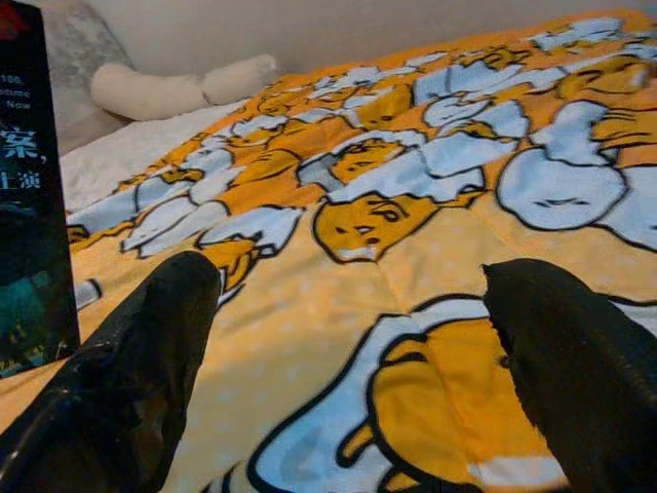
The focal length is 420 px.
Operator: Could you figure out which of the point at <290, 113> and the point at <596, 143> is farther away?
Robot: the point at <290, 113>
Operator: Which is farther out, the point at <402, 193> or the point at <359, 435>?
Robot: the point at <402, 193>
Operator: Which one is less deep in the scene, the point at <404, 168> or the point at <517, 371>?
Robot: the point at <517, 371>
